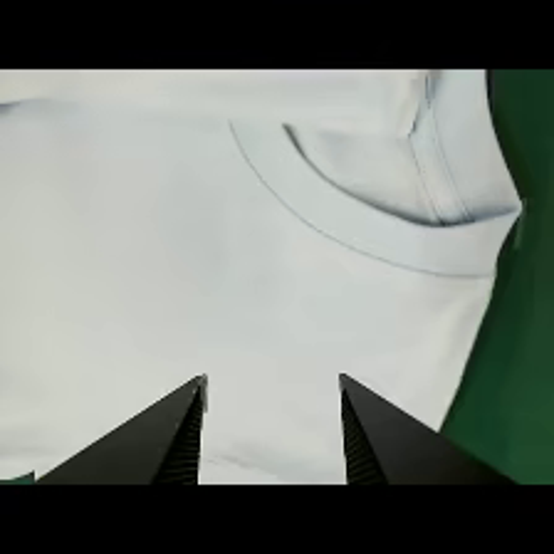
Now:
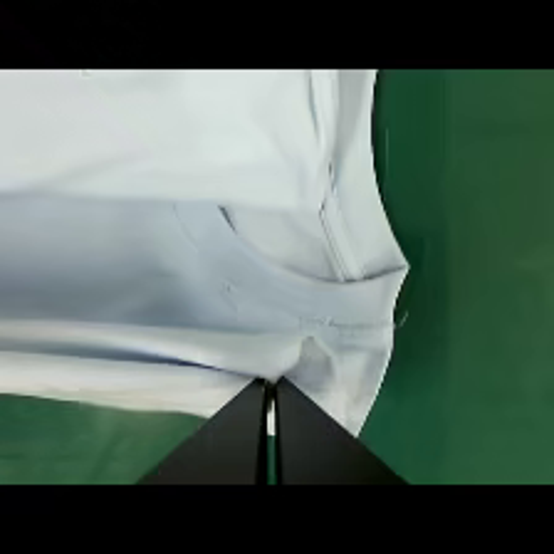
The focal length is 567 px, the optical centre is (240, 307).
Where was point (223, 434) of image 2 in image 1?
on the gripper
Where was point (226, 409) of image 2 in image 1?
on the gripper
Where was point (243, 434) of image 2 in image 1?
on the gripper
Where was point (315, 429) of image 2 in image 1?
on the gripper
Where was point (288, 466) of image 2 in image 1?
on the gripper
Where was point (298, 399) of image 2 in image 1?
on the gripper
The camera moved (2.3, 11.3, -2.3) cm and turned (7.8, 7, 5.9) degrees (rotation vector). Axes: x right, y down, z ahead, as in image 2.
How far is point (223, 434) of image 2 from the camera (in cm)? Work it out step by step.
In image 1: it moves with the camera, so can't triangulate
Estimated depth ≈ 12.5 cm
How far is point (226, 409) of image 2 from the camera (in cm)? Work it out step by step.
In image 1: it moves with the camera, so can't triangulate
Estimated depth ≈ 14.0 cm
